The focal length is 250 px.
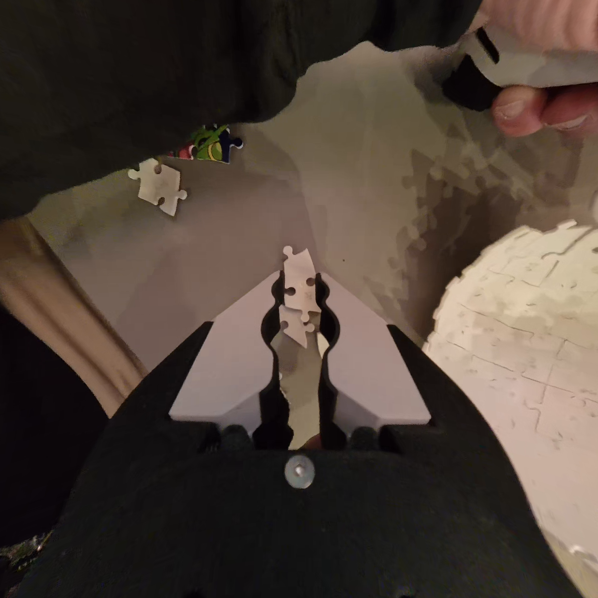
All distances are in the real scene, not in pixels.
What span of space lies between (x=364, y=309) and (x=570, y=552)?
11.8 cm

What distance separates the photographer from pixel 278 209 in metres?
0.157

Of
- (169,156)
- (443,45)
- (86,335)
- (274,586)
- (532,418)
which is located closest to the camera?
(274,586)

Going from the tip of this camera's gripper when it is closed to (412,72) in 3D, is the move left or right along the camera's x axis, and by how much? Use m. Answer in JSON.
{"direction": "right", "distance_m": 0.063}

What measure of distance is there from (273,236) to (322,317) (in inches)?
3.05

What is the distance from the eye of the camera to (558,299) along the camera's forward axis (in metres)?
0.136

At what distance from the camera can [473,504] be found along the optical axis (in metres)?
0.046

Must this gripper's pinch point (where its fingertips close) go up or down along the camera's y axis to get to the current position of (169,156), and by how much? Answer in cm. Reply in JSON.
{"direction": "up", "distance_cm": 7.5}

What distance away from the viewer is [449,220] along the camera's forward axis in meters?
0.150

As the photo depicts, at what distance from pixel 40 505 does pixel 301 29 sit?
27.0 centimetres

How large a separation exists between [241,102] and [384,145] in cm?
8.5

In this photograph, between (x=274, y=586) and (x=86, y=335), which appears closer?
(x=274, y=586)

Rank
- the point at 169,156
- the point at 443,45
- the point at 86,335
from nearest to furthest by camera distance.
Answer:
the point at 443,45 → the point at 169,156 → the point at 86,335

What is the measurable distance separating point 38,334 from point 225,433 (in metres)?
0.217

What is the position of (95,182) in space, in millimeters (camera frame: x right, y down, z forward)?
(-133, -76, 164)

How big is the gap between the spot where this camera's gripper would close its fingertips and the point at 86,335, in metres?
0.170

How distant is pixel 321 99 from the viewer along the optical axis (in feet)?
0.478

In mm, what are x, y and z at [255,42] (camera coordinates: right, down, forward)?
(-14, -82, 80)

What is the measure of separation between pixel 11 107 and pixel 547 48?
0.577ft

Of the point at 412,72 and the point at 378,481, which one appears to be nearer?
the point at 378,481

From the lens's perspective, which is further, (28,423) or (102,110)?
(28,423)

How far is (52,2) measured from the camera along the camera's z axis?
7.1cm

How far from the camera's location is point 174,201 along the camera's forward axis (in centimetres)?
16.0

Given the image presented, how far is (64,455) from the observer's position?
164 millimetres

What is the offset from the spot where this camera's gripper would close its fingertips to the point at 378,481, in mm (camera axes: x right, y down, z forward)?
(15, 50, -104)

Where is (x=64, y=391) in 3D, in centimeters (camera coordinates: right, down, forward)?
(-17.1, 6.7, 18.2)

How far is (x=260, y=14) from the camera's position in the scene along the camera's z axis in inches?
2.90
